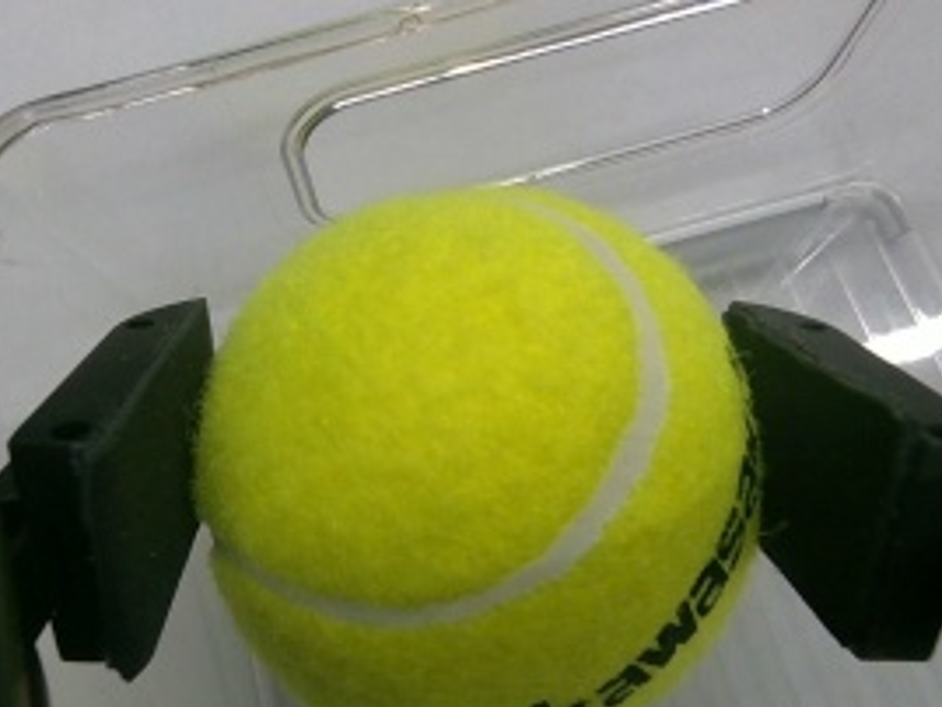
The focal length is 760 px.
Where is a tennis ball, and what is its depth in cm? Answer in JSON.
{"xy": [481, 481], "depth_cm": 7.5}
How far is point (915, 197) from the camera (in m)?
0.158
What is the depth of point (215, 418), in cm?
9.3
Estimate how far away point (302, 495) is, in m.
0.081
